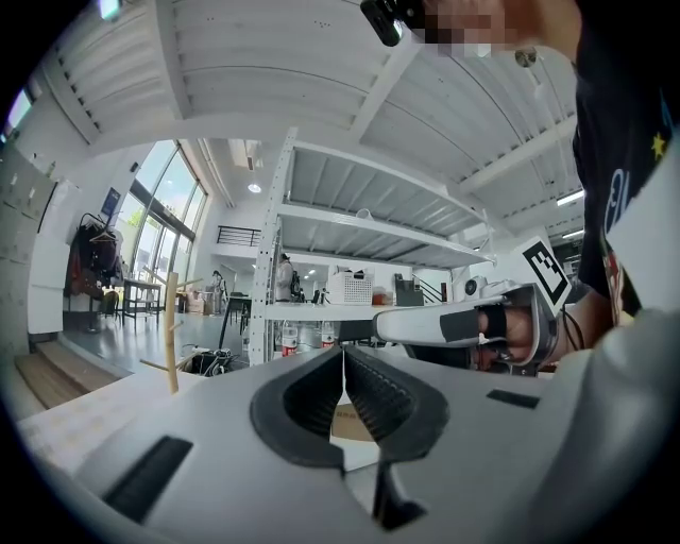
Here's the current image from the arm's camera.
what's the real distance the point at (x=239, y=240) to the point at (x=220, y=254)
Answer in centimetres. 99.7 cm
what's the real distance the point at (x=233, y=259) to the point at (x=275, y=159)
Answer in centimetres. 455.2 cm
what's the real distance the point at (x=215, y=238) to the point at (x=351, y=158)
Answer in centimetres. 729.9 cm
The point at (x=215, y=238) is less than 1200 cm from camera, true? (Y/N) Y
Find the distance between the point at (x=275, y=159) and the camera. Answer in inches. 180.9 in
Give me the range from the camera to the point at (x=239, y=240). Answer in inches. 242.1 in
